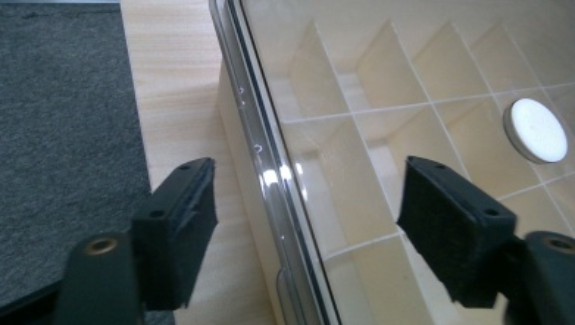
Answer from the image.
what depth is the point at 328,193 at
Its depth is about 19.9 centimeters.
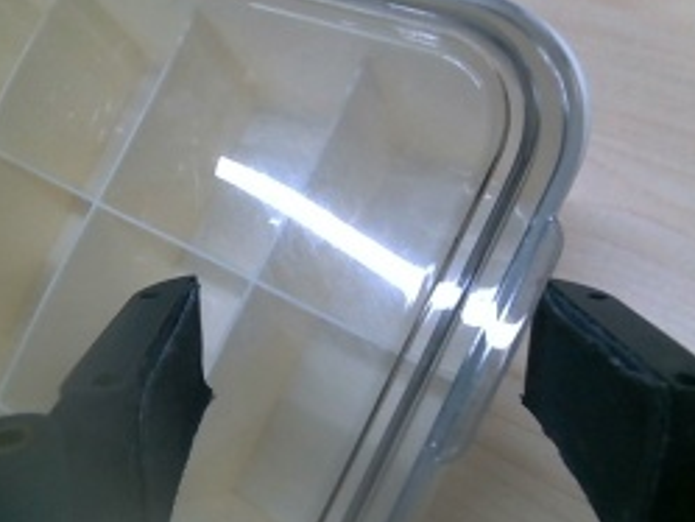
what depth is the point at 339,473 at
Its depth is about 17.8 centimeters.
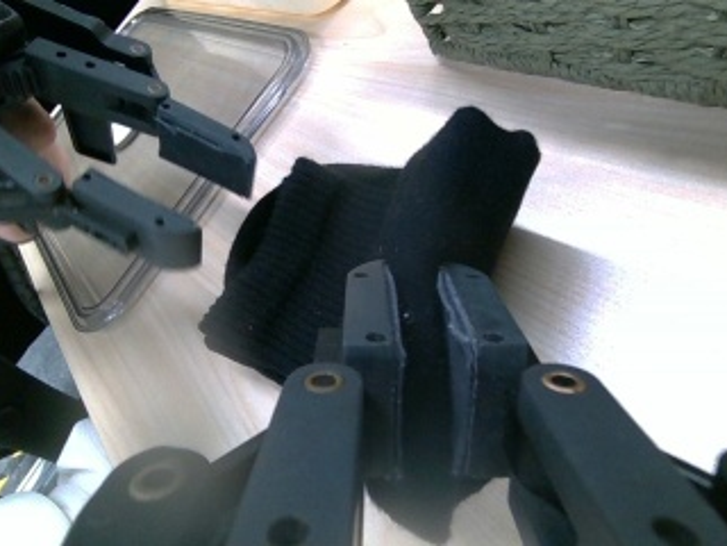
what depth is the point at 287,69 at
Its depth is about 27.2 centimeters.
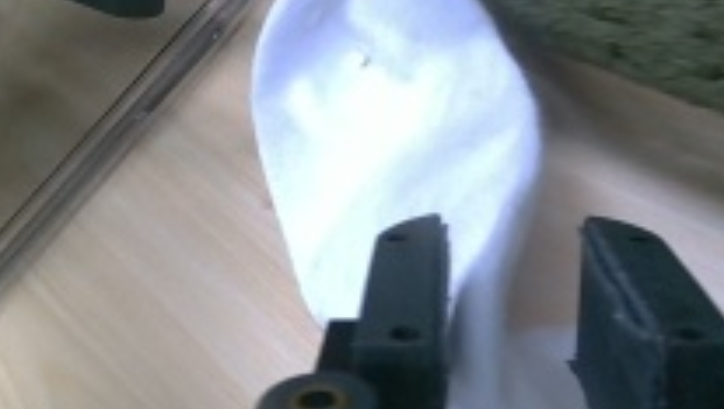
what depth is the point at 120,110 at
Its depth is about 27.5 centimeters.
